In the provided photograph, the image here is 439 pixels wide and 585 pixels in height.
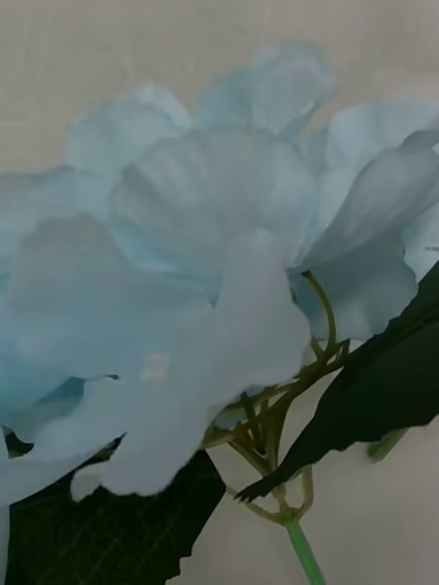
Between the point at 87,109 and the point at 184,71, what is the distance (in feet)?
0.11

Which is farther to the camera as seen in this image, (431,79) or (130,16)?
(431,79)

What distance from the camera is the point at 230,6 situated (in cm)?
17.4

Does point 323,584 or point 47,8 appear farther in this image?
point 323,584

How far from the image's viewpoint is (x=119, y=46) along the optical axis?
0.17 metres

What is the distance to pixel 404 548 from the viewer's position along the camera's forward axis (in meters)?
0.20

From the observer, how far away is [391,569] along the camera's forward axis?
0.647ft

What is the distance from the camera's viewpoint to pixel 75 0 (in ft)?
0.53

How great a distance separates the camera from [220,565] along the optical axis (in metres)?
0.18

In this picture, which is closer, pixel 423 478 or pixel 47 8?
pixel 47 8

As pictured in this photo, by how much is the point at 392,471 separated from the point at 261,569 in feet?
0.19

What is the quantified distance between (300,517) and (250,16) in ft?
0.57

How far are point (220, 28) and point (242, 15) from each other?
0.01 meters

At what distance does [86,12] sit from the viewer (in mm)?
161

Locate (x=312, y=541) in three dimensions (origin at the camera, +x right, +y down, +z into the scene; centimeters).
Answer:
(3.3, 8.7, 18.8)

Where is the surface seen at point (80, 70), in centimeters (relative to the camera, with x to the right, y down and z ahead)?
(-4.4, -7.0, 16.2)

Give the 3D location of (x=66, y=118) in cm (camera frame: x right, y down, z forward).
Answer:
(-4.8, -5.4, 16.1)

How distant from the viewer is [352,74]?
18.8 centimetres

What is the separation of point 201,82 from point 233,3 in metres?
0.03

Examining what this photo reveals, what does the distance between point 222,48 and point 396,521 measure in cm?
18.1

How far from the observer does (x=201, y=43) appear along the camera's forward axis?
0.17 meters
